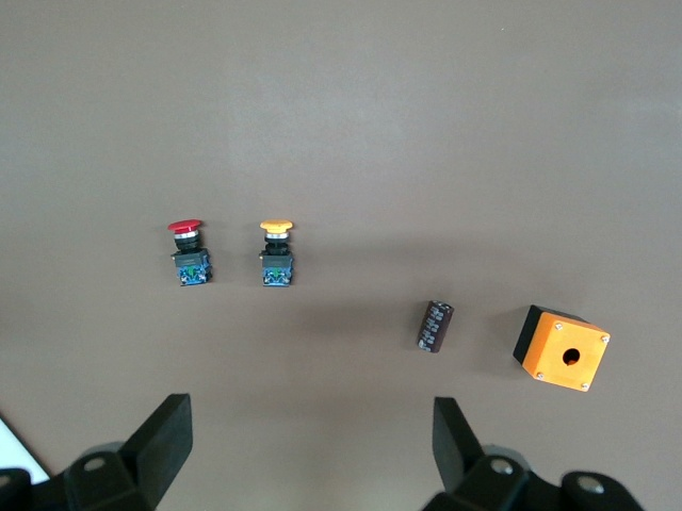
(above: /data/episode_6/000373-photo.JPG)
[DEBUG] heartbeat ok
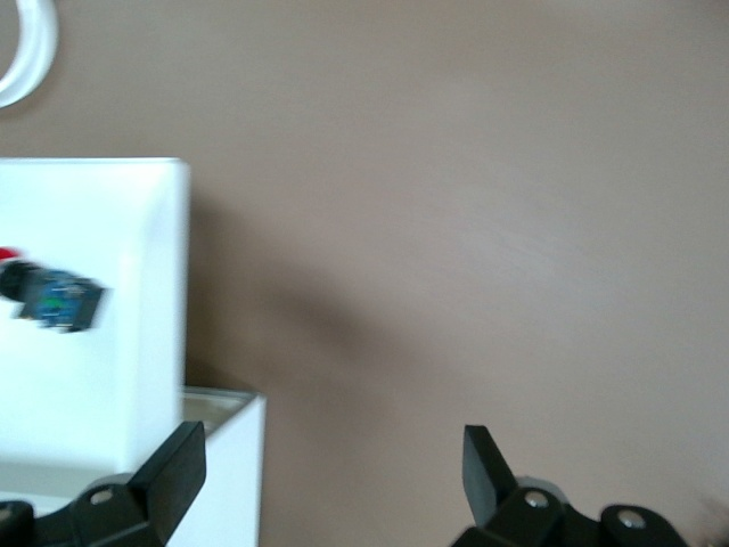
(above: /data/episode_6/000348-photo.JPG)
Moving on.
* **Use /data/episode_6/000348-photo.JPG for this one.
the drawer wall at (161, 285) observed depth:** 0.327 m
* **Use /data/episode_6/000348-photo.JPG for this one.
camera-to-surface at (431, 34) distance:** 0.420 m
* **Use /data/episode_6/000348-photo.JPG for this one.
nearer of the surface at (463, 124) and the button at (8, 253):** the button at (8, 253)
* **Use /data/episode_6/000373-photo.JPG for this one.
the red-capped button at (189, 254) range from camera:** 0.498 m
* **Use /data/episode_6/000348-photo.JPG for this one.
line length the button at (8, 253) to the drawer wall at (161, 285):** 0.125 m
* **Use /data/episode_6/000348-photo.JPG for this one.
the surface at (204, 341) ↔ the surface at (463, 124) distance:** 0.342 m
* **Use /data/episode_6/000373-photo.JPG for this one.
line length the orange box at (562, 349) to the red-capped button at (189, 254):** 0.462 m
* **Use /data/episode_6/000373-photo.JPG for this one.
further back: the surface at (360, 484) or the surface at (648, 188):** the surface at (360, 484)
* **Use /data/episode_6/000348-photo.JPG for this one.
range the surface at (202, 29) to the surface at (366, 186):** 0.236 m
